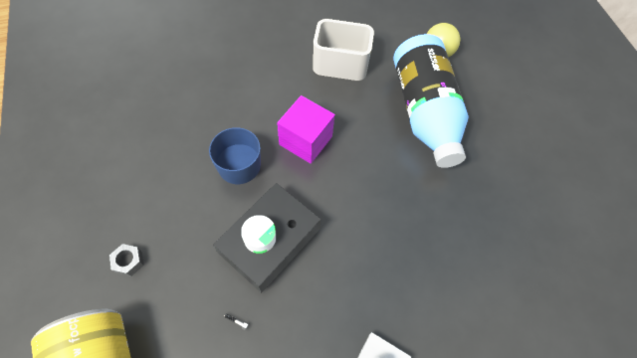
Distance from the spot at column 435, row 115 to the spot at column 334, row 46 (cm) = 18
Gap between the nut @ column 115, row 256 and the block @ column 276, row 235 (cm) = 7
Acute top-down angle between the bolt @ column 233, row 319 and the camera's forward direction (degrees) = 68
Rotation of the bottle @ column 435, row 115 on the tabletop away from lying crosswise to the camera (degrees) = 83
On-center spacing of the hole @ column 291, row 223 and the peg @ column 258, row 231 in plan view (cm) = 3
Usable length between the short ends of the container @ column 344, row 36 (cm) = 6
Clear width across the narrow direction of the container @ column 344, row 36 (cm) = 4
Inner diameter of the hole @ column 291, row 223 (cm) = 1
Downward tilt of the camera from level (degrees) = 63
